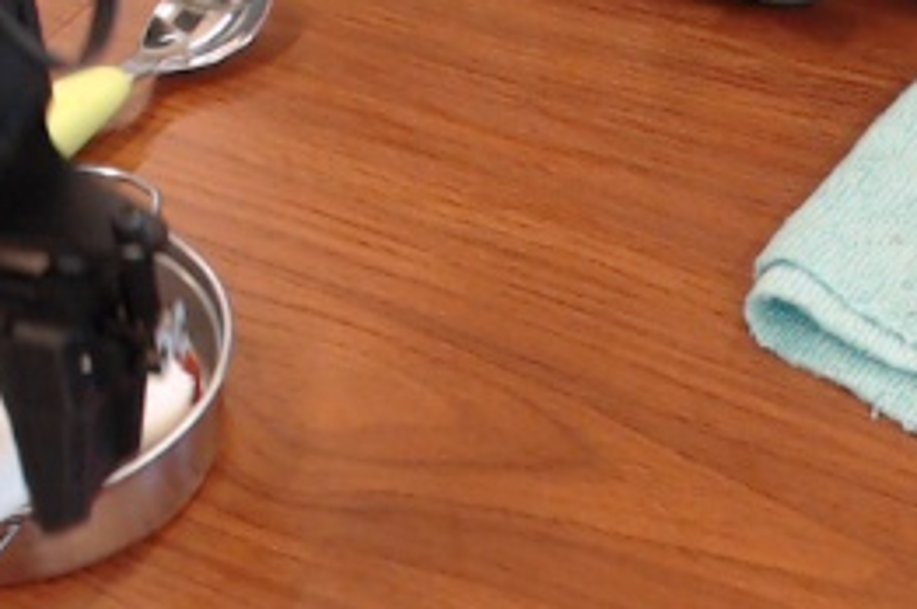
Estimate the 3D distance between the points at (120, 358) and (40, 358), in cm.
1.5
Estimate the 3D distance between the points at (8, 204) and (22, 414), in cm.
3.8
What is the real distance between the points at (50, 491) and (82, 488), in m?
0.007
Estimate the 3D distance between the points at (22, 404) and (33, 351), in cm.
1.4
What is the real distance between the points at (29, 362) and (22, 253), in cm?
2.0
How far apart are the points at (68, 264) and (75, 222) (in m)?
0.01
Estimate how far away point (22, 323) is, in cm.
36.9
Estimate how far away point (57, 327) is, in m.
0.36
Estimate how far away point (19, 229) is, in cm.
36.0
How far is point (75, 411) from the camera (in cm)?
37.3
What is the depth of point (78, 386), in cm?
36.9
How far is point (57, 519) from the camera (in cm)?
39.7
